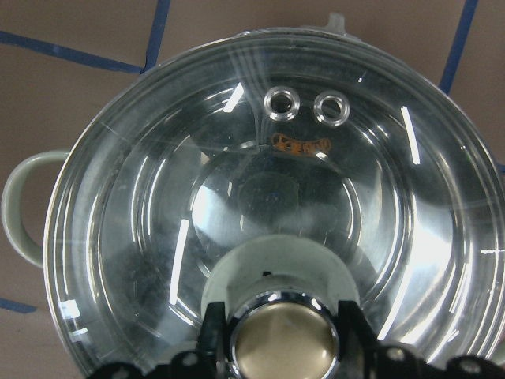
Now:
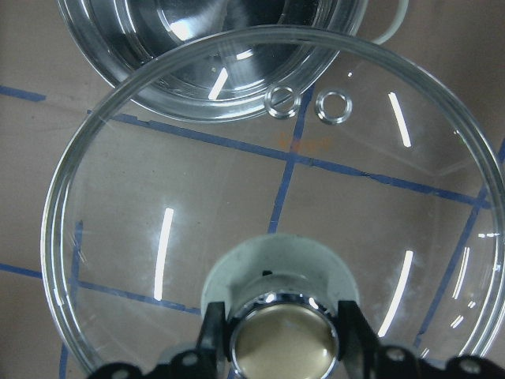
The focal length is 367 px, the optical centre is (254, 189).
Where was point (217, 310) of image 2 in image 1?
on the gripper
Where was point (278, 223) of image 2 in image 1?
out of view
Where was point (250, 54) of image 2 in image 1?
hidden
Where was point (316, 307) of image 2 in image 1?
moved
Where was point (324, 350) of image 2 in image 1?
moved
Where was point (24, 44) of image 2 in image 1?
[13, 249]
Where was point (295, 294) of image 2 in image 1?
moved
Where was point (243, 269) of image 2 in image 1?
moved
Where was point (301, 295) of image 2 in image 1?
moved
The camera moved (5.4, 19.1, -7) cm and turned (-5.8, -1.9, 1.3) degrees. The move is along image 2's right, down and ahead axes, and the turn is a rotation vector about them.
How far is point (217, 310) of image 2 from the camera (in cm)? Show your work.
Match in image 1: it moves with the camera, so can't triangulate
Depth ≈ 14.5 cm
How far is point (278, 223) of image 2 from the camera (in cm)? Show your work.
Match in image 1: out of view, so can't triangulate
Depth ≈ 46.2 cm
